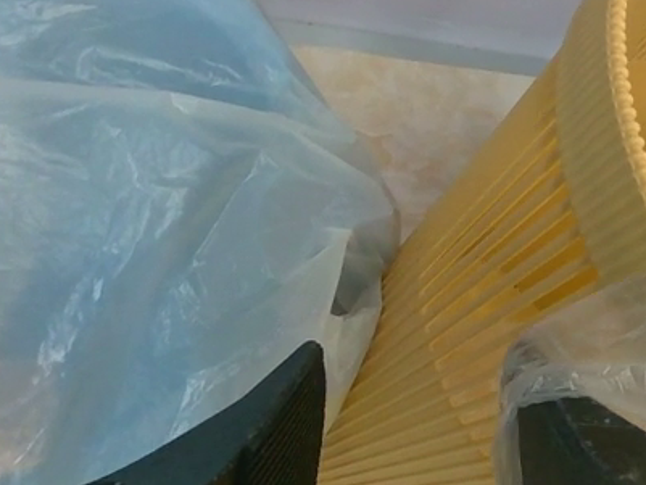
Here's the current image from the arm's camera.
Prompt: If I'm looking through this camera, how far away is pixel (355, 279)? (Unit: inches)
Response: 9.4

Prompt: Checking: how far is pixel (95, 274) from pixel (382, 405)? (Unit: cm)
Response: 10.9

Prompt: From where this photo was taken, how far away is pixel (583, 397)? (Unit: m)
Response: 0.108

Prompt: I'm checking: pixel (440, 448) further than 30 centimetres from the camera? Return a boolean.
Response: false

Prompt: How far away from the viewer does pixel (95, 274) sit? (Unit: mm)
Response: 194

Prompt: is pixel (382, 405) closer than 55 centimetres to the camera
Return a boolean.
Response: true

